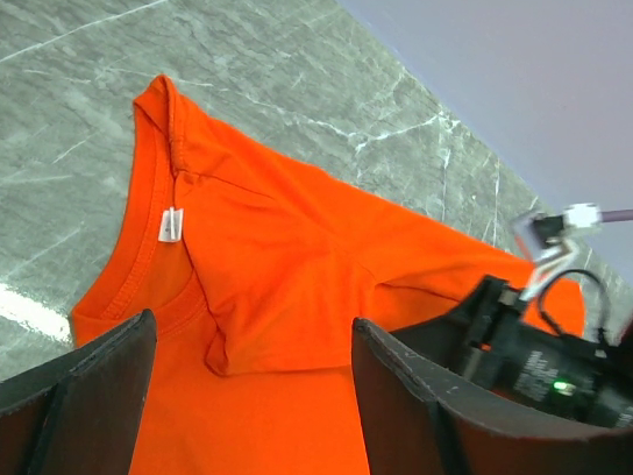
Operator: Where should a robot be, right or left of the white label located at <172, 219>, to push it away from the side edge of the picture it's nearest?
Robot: Left
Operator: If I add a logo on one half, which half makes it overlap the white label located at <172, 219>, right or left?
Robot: Left
